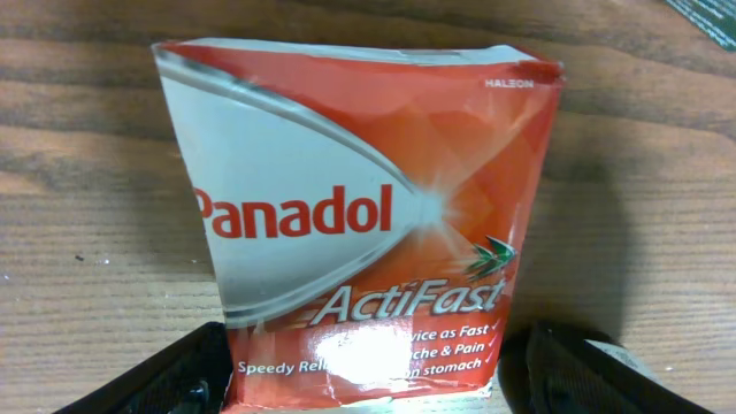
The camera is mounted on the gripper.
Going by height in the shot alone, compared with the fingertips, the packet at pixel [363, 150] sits higher.
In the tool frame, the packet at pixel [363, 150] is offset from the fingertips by 0.0 cm to the left, 5.4 cm up and 1.3 cm back.
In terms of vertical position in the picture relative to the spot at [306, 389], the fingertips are further up.
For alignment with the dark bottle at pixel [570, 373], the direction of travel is right.
